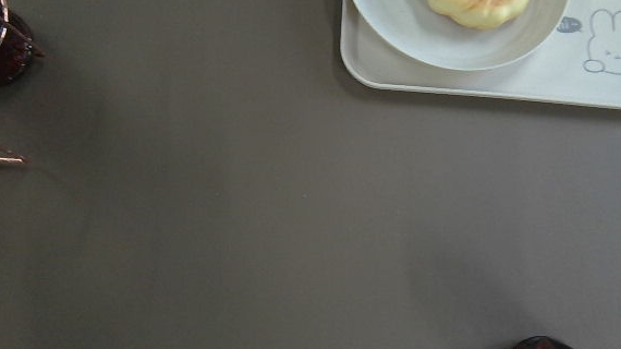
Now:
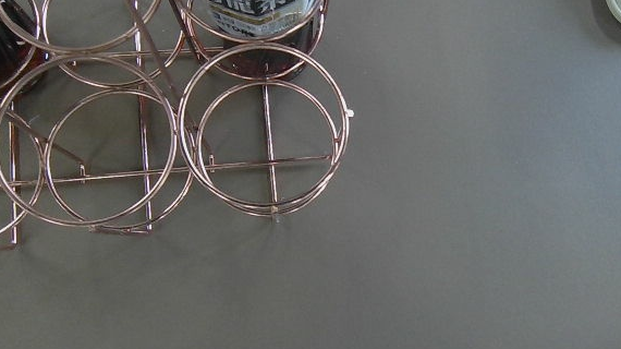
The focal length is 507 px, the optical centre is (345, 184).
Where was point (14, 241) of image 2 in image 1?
out of view
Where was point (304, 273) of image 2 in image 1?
out of view
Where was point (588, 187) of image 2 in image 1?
[285, 228]
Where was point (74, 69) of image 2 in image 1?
out of view
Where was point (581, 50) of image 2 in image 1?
[310, 97]
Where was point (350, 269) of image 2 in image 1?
[24, 270]
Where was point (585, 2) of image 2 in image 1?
[326, 52]
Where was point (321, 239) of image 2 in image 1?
[5, 237]
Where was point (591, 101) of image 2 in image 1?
[308, 147]
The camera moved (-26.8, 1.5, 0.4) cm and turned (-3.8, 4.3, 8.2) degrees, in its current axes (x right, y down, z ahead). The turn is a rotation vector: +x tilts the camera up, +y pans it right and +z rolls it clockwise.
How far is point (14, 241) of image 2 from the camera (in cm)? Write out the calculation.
Match in image 1: out of view, so can't triangulate
Depth ≈ 34.3 cm
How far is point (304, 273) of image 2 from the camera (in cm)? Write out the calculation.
Match in image 1: out of view, so can't triangulate
Depth ≈ 36.5 cm
